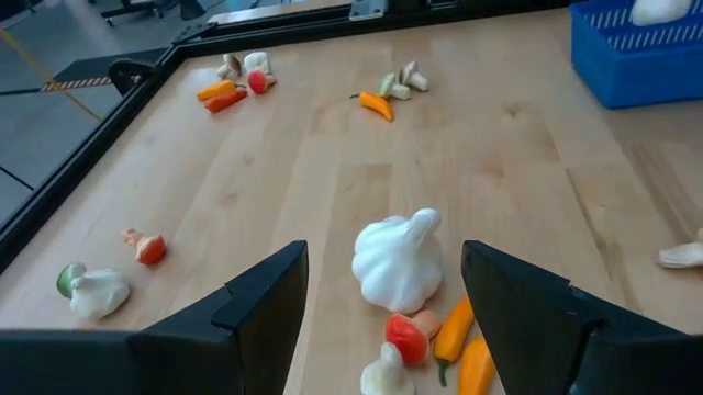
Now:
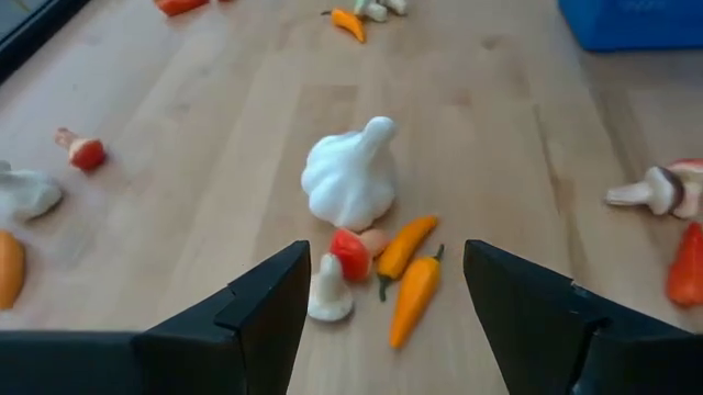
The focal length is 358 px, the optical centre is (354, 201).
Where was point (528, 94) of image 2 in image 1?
[559, 157]
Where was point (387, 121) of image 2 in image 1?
[431, 212]
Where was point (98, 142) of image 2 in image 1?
[160, 239]
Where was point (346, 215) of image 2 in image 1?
[399, 300]
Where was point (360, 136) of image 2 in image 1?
[407, 226]
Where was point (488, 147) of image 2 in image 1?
[527, 215]
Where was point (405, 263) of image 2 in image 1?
[462, 344]
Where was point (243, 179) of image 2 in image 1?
hidden
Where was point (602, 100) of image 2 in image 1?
[635, 157]
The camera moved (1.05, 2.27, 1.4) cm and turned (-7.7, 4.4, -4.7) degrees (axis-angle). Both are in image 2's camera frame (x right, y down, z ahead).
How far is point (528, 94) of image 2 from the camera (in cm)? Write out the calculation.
Match in image 1: (559, 157)
Lens distortion: small
With the camera's turn undone = (559, 157) rotated by (7.7, -4.4, 4.7) degrees = (533, 126)
Parallax in y = 126 − 94 = 32 px
Pixels from centre = 126 − 201 = -75 px
Depth = (focal length × move down − pixels from centre × move ahead) / parallax = (358 × 2.27 − (-75) × 1.4) / 32 = (812.66 − (-105)) / 32 = 917.66 / 32 = 28.7 cm
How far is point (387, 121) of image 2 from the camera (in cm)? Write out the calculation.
Match in image 1: (431, 212)
Lens distortion: small
With the camera's turn undone = (431, 212) rotated by (7.7, -4.4, 4.7) degrees = (404, 169)
Parallax in y = 169 − 121 = 48 px
Pixels from centre = 169 − 201 = -32 px
Depth = (focal length × move down − pixels from centre × move ahead) / parallax = (358 × 2.27 − (-32) × 1.4) / 48 = (812.66 − (-44.8)) / 48 = 857.46 / 48 = 17.9 cm
